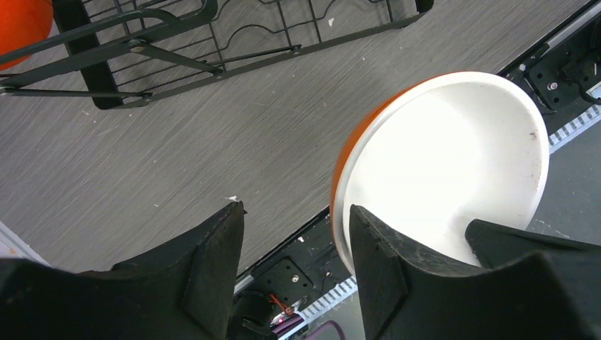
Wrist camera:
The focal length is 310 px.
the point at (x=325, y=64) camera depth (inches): 16
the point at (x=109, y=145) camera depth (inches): 18
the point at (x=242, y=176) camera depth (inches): 18
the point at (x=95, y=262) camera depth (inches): 20
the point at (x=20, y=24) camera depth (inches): 7
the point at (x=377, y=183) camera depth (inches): 7
